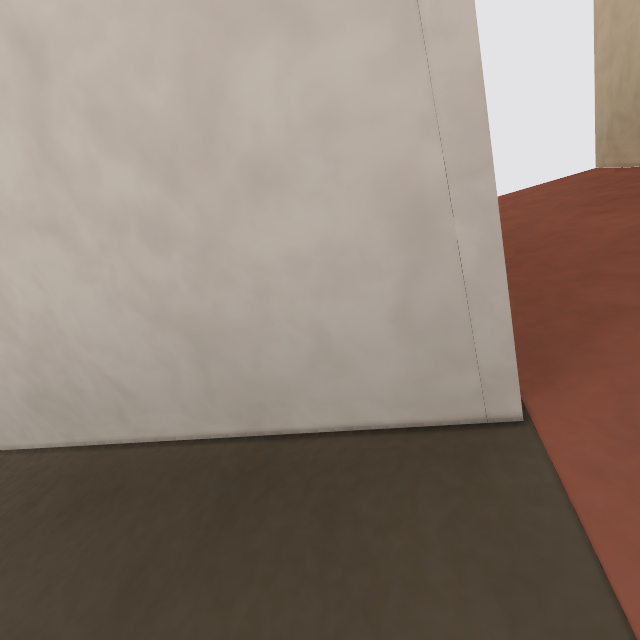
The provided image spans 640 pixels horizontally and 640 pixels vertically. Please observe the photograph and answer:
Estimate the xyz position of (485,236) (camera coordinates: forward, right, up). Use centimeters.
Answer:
(75.9, 40.6, 20.5)

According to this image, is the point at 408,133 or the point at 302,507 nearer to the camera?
the point at 408,133

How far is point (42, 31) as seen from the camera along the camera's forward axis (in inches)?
32.74

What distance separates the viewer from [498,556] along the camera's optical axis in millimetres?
654

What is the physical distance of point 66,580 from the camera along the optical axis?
3.086ft

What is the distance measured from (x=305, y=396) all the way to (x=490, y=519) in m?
0.635

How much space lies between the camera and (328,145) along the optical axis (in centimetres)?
76.6

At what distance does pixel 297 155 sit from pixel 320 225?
182 mm

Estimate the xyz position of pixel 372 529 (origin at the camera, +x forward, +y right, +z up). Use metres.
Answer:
(0.789, 0.134, -0.535)

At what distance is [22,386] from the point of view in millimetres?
1609

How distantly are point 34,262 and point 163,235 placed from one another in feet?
2.110

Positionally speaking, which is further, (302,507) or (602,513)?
(302,507)

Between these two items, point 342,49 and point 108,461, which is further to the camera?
point 108,461

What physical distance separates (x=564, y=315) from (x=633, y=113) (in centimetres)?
413.6

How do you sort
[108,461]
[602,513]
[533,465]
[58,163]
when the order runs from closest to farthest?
[602,513], [533,465], [58,163], [108,461]

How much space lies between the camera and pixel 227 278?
100.5cm

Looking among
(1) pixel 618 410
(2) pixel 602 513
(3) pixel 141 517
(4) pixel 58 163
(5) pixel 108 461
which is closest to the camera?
(2) pixel 602 513

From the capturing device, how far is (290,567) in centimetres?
76.7

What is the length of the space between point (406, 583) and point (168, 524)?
2.540 feet

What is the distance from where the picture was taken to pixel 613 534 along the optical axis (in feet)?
2.047

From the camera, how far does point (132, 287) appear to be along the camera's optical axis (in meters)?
1.127

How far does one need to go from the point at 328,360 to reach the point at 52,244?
43.44 inches

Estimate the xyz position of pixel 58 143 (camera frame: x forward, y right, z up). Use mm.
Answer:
(960, -813, 549)
